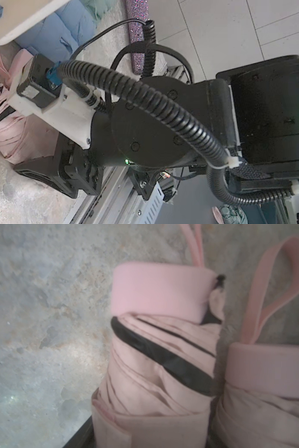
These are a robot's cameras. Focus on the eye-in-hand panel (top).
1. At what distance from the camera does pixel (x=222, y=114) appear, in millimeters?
207 millimeters
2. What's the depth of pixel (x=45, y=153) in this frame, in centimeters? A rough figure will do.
34 centimeters
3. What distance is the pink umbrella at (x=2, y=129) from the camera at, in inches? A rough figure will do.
12 inches
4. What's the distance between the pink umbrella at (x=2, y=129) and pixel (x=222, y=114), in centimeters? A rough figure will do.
22 centimeters
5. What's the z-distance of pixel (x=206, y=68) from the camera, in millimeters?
860 millimeters
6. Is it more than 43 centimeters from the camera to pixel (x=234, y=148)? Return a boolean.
false
